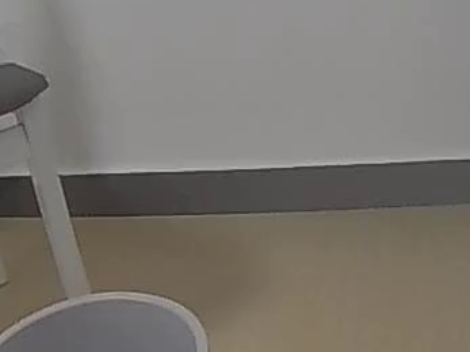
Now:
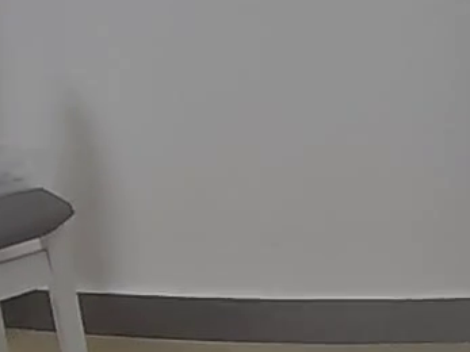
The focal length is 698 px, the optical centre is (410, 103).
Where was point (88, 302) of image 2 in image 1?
[72, 185]
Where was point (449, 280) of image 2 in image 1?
[430, 142]
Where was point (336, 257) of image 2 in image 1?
[317, 123]
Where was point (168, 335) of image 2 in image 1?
[154, 211]
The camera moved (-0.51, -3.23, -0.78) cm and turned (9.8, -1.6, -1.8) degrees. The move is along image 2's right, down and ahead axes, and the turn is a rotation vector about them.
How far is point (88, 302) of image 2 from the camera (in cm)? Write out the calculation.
Match in image 1: (72, 185)
Lens distortion: too large to triangulate
Estimated depth ≈ 125.1 cm
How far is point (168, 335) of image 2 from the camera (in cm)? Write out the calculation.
Match in image 1: (154, 211)
Lens distortion: too large to triangulate
Estimated depth ≈ 126.4 cm
